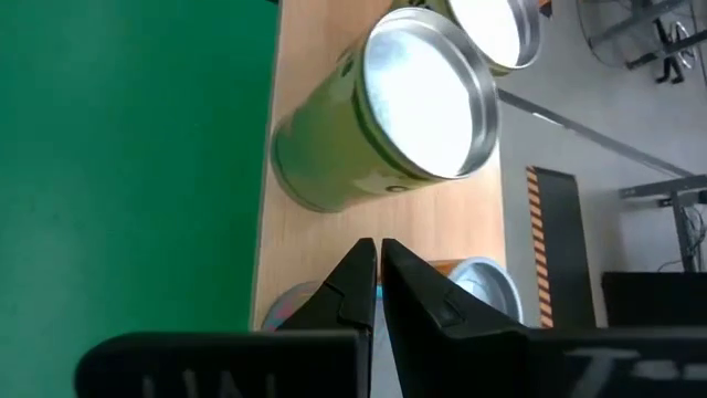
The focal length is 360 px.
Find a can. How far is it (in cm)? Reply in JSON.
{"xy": [389, 133], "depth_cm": 12.2}
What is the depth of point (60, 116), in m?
0.277
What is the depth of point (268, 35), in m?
0.379
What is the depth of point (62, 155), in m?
0.273
